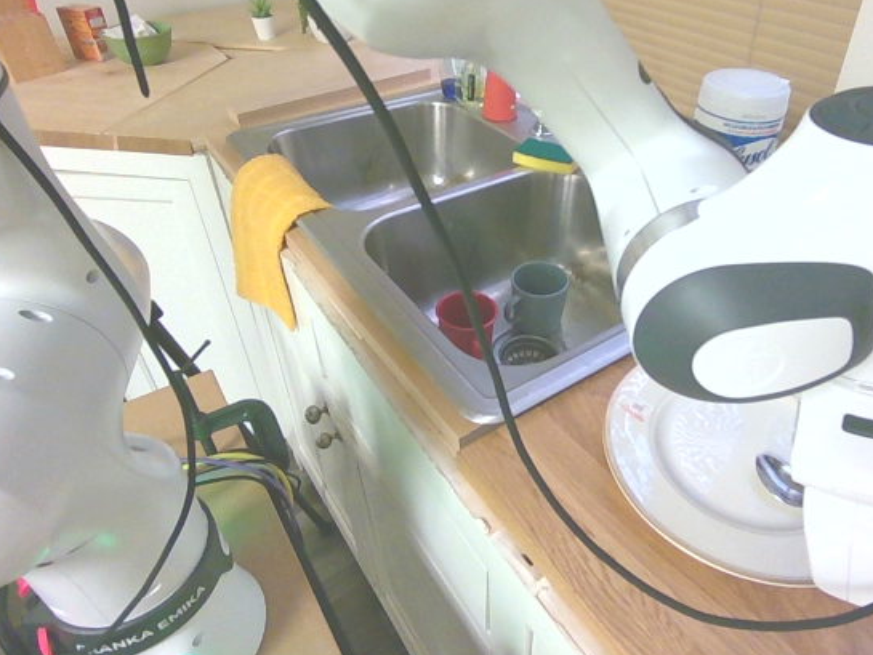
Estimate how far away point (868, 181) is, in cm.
25.6
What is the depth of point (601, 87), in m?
0.336
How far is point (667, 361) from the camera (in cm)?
29.6
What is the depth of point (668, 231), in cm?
30.6
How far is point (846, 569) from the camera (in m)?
0.329
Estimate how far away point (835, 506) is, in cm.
32.3
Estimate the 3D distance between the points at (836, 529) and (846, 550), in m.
0.012
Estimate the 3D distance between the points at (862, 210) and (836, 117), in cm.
4.3
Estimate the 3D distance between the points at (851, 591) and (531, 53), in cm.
32.9
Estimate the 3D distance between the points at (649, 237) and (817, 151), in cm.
8.4
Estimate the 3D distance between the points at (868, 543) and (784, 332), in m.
0.133
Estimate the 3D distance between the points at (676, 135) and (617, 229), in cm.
6.6
